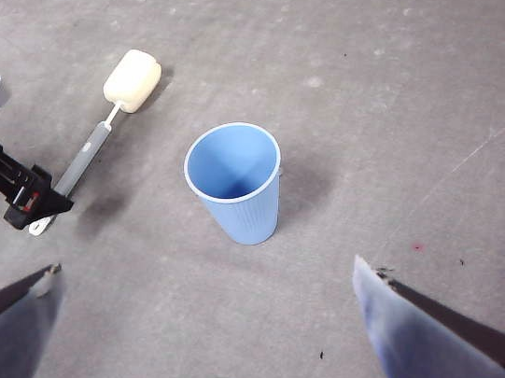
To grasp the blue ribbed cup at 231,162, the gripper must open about 7.7 cm.
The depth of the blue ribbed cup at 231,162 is 40.2 cm.
